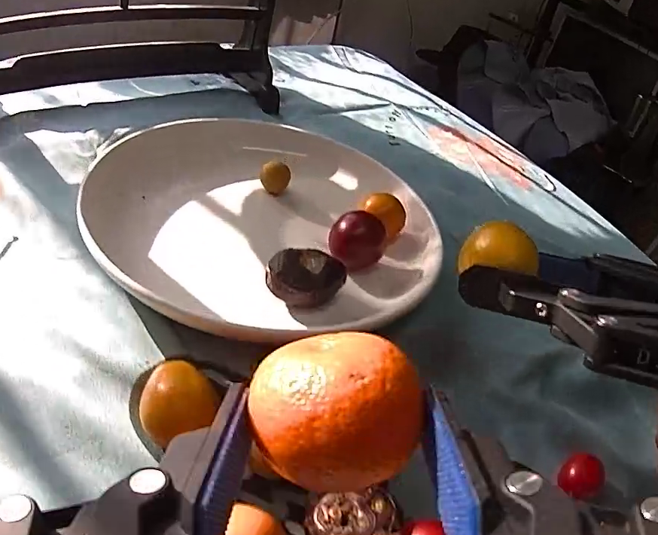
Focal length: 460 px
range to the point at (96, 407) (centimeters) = 20.1
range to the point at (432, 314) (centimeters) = 30.7
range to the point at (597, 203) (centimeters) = 100.4
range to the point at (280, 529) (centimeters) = 15.9
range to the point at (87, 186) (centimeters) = 27.7
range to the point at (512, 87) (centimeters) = 114.6
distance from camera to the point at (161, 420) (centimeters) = 18.3
